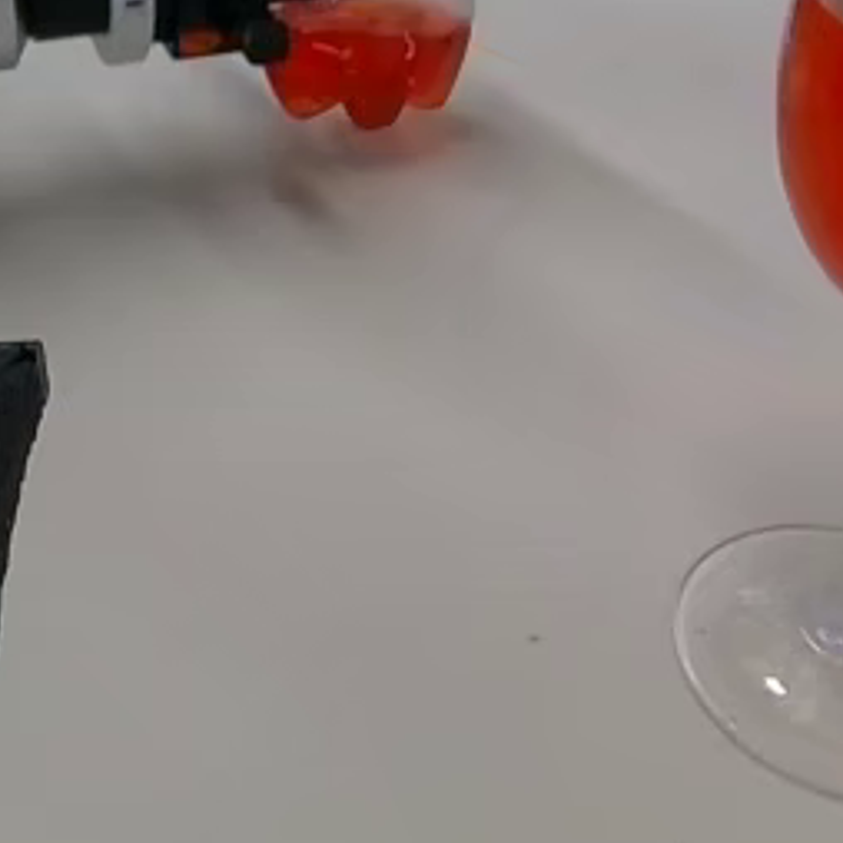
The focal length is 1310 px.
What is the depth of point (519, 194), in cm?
40.2
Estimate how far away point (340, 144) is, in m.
0.427
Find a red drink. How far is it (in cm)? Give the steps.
Pixel: (383, 54)
Endpoints: (293, 47), (457, 73)
Span in pixels = sqrt((457 - 293)^2 + (73 - 47)^2) = 166 px
Real span: about 5.5 cm
Distance from the camera = focal length * real span / span in pixels = 1310 * 5.5 / 166 = 43.4 cm
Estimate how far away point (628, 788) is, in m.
0.233
